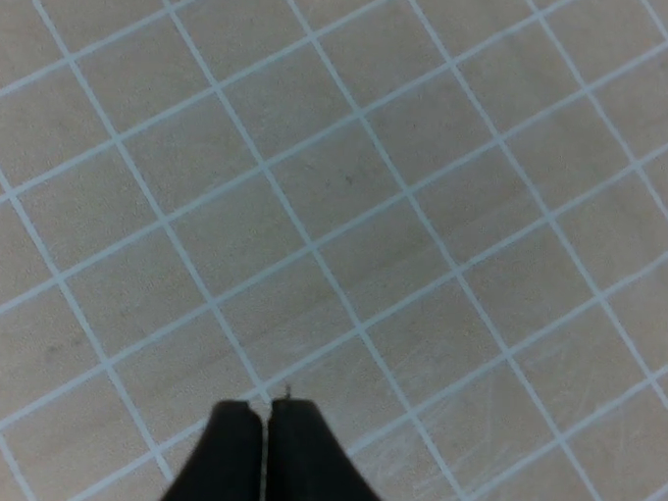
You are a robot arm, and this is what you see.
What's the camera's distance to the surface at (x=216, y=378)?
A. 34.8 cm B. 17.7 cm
A
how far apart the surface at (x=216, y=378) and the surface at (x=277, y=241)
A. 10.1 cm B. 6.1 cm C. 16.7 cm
B
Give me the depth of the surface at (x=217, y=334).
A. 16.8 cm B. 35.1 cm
B
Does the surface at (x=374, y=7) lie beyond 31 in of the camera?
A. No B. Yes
A
